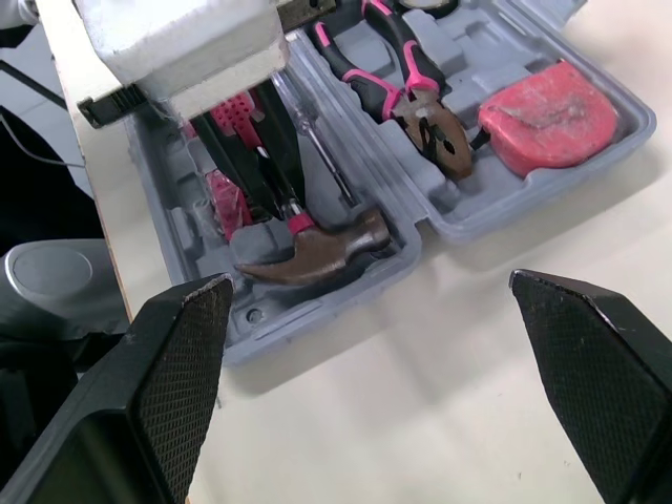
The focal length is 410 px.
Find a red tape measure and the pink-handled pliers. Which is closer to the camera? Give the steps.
Red tape measure: pixel (546, 117), depth ≈ 20.7 cm
Pink-handled pliers: pixel (424, 108), depth ≈ 22.7 cm
Comparison: 20.7 < 22.7
Answer: red tape measure
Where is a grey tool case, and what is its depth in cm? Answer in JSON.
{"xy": [314, 316], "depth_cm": 18.9}
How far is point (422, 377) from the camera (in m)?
0.188
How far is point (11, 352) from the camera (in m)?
0.297
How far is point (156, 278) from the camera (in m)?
0.237
